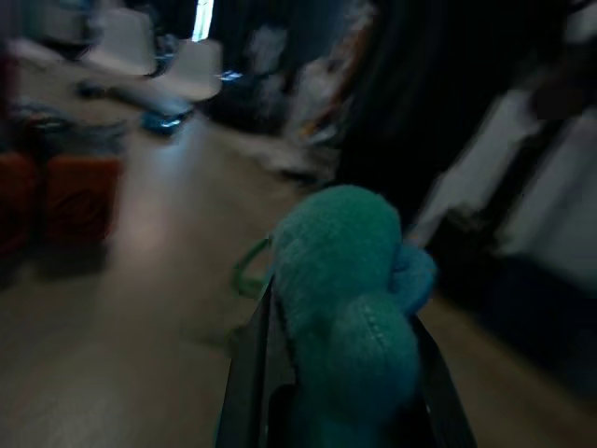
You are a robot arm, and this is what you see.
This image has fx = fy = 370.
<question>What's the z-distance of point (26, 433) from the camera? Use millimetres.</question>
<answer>183 millimeters</answer>
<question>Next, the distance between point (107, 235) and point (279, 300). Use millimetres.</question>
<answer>311 millimeters</answer>
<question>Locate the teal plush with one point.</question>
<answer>(350, 303)</answer>
